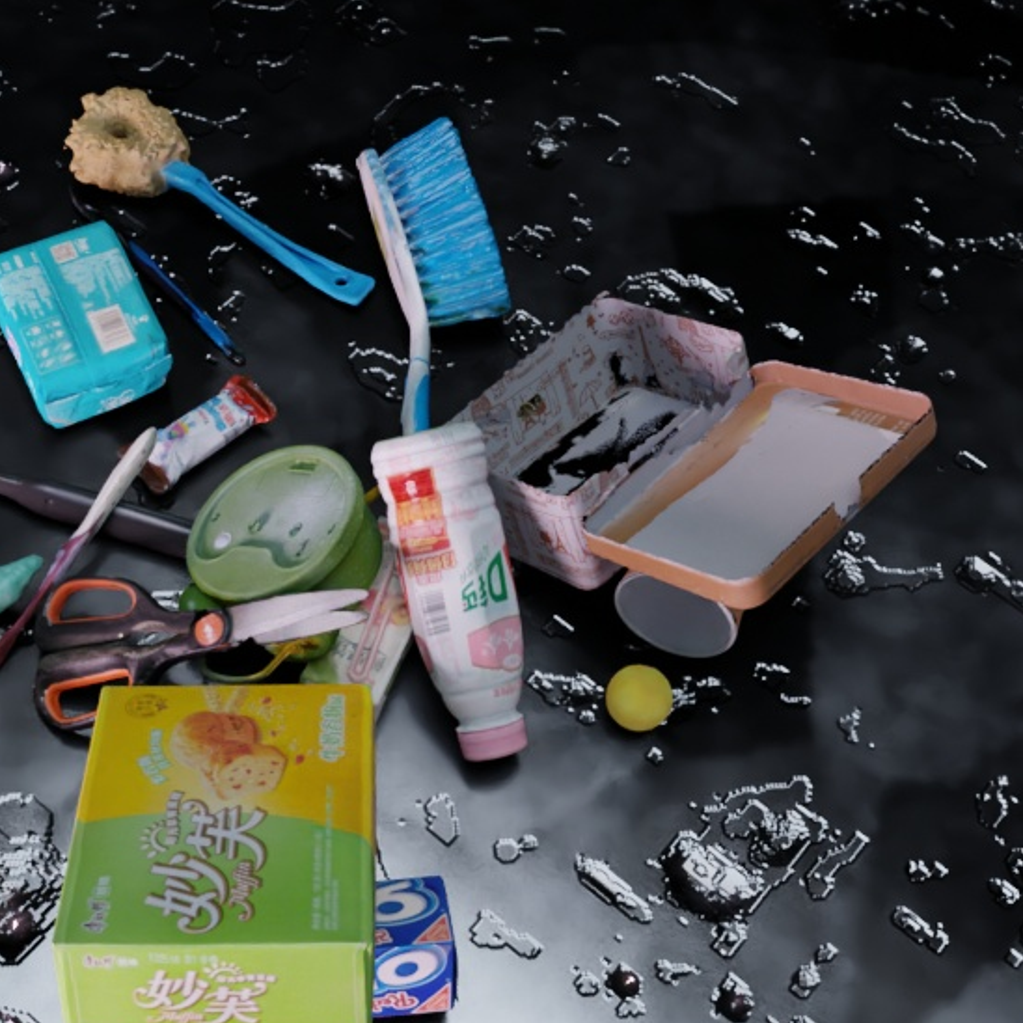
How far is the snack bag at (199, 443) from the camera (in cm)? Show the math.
Edge pixels: (139, 476), (262, 390)
Real size across the view: about 9.8 cm
Apparent size = sqrt((262 - 139)^2 + (476 - 390)^2) = 150 px
Focal length: about 1710 px
Distance from the camera = focal length * real size / apparent size = 1710 * 9.8 / 150 = 111.7 cm
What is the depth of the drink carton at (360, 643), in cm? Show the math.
Edge pixels: (393, 543), (302, 682)
Real size across the view: about 10.2 cm
Apparent size = sqrt((393 - 302)^2 + (682 - 543)^2) = 166 px
Distance from the camera = focal length * real size / apparent size = 1710 * 10.2 / 166 = 105.1 cm
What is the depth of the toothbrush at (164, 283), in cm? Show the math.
Edge pixels: (73, 190), (244, 362)
Real size across the view: about 16.8 cm
Apparent size = sqrt((244 - 73)^2 + (362 - 190)^2) = 243 px
Distance from the camera = focal length * real size / apparent size = 1710 * 16.8 / 243 = 118.2 cm
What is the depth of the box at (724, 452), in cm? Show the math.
Edge pixels: (473, 399), (848, 523)
Real size across the view: about 23.6 cm
Apparent size = sqrt((848 - 473)^2 + (523 - 399)^2) = 395 px
Distance from the camera = focal length * real size / apparent size = 1710 * 23.6 / 395 = 102.2 cm
